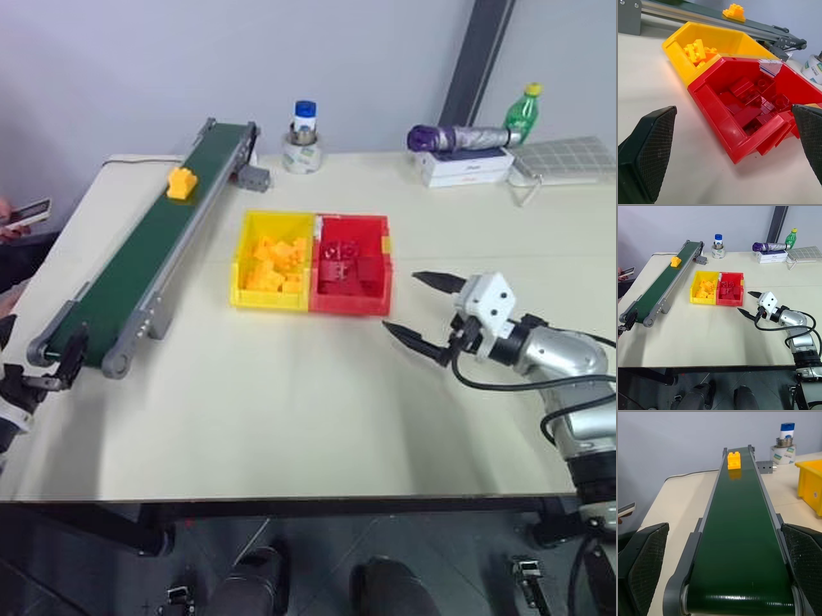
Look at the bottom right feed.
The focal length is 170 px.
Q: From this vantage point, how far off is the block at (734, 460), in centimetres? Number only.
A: 41
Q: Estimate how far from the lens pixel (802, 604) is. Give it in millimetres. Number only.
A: 100
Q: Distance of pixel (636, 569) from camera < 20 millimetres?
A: No
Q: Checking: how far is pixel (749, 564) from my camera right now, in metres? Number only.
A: 0.14
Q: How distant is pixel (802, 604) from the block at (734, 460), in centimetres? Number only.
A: 36
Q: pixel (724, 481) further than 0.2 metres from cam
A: Yes
